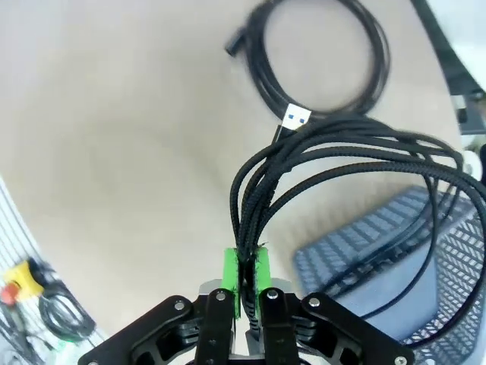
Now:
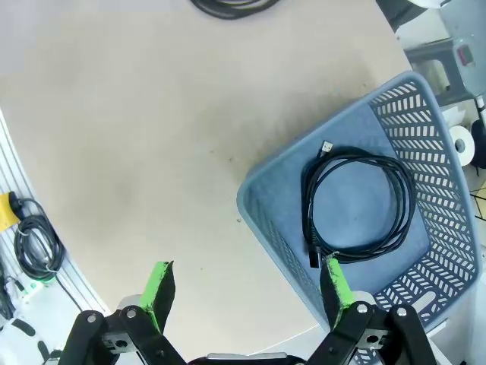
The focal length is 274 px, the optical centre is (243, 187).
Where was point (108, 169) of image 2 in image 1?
[162, 287]
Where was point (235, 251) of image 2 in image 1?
hidden
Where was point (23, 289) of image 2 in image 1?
[52, 348]
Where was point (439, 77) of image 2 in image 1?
hidden
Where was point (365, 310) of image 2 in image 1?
on the gripper
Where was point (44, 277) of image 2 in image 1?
[74, 338]
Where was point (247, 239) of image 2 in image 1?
hidden
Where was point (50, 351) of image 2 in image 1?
out of view
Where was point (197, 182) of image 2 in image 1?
hidden
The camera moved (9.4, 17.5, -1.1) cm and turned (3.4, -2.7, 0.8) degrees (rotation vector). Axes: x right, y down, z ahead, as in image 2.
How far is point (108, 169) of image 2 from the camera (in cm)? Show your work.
In image 1: (162, 287)
Lens distortion: too large to triangulate
Estimated depth ≈ 33.9 cm
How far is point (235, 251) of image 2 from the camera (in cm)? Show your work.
In image 1: hidden, so can't triangulate
Estimated depth ≈ 36.8 cm
